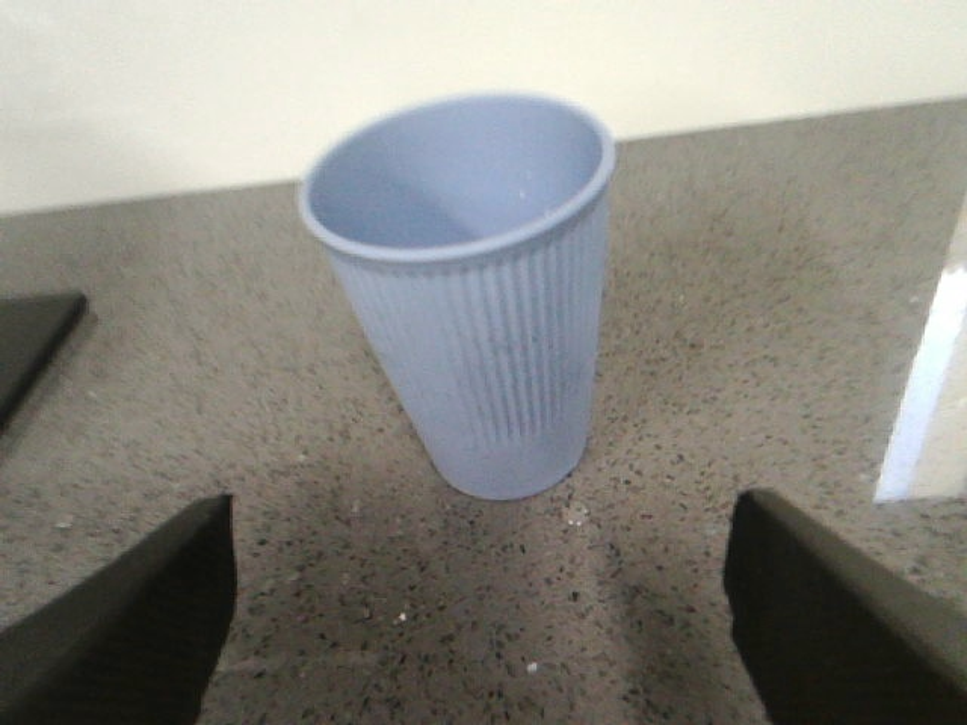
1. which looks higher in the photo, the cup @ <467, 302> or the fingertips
the cup @ <467, 302>
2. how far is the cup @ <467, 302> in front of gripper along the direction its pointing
0.066 meters
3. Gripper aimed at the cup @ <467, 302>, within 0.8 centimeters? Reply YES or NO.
NO
